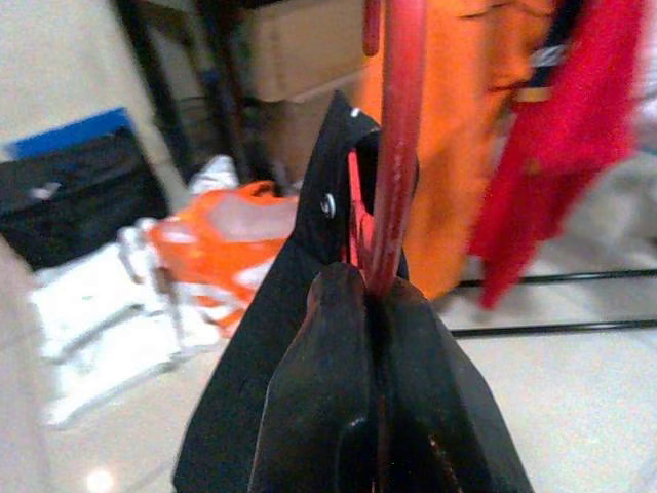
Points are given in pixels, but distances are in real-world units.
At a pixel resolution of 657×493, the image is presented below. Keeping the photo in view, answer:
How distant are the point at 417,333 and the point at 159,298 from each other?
97.2 cm

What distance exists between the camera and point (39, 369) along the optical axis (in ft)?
3.014

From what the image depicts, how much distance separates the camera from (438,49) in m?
0.446

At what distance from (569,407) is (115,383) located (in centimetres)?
89.5

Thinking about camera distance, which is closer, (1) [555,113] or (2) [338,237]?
(2) [338,237]

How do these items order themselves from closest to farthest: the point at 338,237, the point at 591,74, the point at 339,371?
the point at 339,371
the point at 338,237
the point at 591,74

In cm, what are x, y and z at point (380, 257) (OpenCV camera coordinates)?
(0.8, 0.2, 7.3)

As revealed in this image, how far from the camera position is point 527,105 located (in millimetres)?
589

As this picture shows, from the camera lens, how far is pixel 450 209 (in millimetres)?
646

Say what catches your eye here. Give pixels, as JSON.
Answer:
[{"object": "red hanger", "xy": [395, 154]}]

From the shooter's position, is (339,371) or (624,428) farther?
(624,428)

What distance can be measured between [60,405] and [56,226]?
0.461 metres

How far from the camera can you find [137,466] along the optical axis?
2.528 ft

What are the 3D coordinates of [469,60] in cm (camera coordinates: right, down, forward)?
(16.9, -22.9, 50.7)

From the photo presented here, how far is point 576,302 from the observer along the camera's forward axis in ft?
2.953

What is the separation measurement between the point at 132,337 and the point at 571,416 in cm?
90.8

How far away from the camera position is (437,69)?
456 millimetres

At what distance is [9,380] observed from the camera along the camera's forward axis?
0.906m
